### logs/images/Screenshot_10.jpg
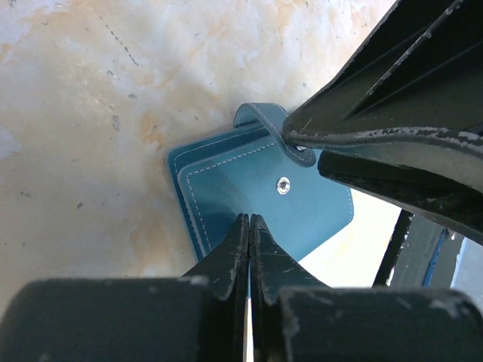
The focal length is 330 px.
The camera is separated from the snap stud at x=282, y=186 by 16.7 centimeters.
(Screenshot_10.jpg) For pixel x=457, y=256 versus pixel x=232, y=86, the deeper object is pixel x=457, y=256.
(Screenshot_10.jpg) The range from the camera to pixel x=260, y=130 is 16.4 centimeters.
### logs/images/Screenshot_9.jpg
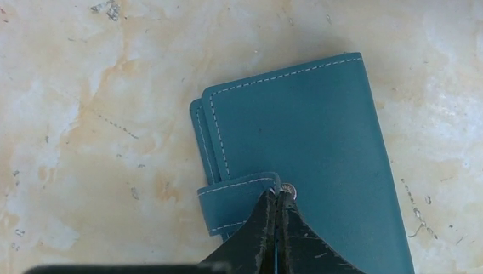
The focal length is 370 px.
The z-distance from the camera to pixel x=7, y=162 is 18.5 centimeters.
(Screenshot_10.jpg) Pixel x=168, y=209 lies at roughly 14.5 centimeters from the camera.
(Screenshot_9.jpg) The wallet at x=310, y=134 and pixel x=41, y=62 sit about 13.2 centimeters from each other.
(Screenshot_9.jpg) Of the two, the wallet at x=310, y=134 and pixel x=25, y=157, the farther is pixel x=25, y=157.
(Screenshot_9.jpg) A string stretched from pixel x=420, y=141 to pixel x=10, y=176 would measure 19.5 centimeters.
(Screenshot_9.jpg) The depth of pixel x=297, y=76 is 15.6 centimeters.
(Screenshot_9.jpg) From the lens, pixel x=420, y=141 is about 16.3 centimeters away.
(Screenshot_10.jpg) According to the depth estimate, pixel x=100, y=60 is 12.6 centimeters from the camera.
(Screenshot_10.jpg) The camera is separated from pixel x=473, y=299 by 39.4 centimeters.
